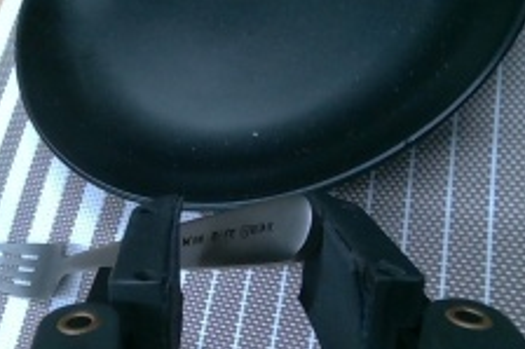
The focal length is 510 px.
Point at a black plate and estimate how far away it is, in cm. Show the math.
Position in the image: (247, 50)
Edges: (17, 63), (495, 63)
Span in the image = 495 - 17 = 478 px
Actual span ~ 18.7 cm
Depth = focal length * actual span / span in the image = 510 * 18.7 / 478 = 20.0 cm
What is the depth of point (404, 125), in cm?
16.0
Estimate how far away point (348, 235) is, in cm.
8.5
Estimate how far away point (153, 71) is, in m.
0.222
